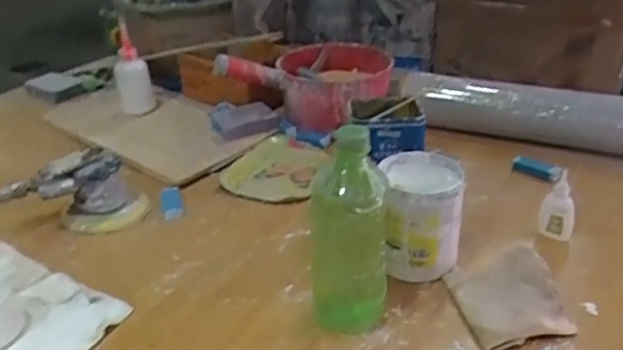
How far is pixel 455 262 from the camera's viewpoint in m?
0.69

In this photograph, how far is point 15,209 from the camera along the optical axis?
0.76 metres

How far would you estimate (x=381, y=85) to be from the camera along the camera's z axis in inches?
37.67

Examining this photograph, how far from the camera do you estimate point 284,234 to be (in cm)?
77.9

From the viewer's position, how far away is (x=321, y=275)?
1.976ft

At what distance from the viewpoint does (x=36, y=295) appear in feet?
2.20

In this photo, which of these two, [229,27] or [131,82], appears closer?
[131,82]

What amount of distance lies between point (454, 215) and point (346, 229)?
15.8cm

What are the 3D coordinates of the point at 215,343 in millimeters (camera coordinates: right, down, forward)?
(-96, 169, 607)

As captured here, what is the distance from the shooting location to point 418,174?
709 mm

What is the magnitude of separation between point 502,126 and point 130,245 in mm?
608

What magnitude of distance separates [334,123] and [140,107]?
347 mm

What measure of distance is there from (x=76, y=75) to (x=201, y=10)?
1.052 feet

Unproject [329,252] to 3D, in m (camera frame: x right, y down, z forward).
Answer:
(0.017, 0.074, 0.582)

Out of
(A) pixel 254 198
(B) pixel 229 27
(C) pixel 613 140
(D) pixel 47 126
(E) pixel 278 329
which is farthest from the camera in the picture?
(B) pixel 229 27

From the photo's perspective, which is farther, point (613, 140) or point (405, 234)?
point (613, 140)

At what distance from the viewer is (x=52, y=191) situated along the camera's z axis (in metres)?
0.77

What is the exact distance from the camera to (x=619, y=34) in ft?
4.04

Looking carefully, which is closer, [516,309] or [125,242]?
[516,309]

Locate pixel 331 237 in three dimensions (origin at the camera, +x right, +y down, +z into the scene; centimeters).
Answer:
(1.9, 5.9, 57.0)

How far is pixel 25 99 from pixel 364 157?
83.7 centimetres

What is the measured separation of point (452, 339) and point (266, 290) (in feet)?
0.69

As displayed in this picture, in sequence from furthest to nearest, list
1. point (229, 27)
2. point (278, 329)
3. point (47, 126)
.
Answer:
1. point (229, 27)
2. point (47, 126)
3. point (278, 329)
